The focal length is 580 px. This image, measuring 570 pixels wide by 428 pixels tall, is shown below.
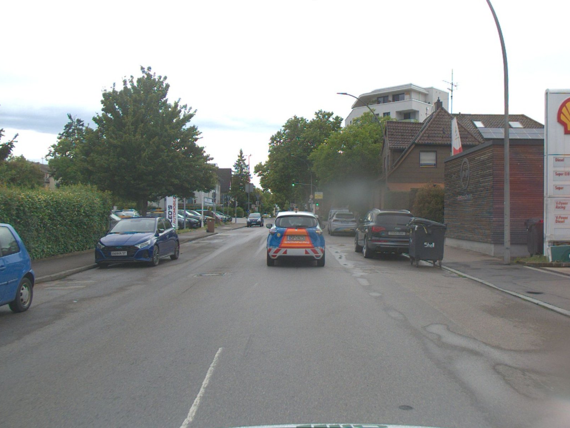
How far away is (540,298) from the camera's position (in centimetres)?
1100

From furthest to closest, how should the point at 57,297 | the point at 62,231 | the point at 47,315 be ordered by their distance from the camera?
the point at 62,231 > the point at 57,297 > the point at 47,315

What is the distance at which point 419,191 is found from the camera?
3580cm

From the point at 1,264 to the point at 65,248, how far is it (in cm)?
1152

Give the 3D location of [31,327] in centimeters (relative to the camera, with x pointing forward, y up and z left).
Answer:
(839, -154, 361)

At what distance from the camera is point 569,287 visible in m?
12.3

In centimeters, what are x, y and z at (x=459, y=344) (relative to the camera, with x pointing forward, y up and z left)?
(701, -152, -214)

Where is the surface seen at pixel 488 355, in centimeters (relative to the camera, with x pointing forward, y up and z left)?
(638, -152, -229)

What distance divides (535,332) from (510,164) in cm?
1323

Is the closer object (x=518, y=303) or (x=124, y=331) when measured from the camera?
(x=124, y=331)

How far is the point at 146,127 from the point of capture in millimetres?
31931

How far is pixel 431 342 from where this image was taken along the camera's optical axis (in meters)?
7.04

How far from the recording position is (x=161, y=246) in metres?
18.0

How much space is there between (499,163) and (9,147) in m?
16.4

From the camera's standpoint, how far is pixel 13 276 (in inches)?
363

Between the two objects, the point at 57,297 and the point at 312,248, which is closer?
the point at 57,297

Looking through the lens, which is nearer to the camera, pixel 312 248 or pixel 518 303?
pixel 518 303

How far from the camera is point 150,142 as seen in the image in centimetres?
3215

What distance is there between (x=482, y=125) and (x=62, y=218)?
35.4 m

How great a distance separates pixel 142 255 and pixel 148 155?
13074 mm

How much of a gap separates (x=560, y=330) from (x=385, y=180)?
34.4m

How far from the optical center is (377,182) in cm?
4529

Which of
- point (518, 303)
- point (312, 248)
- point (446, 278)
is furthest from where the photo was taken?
point (312, 248)
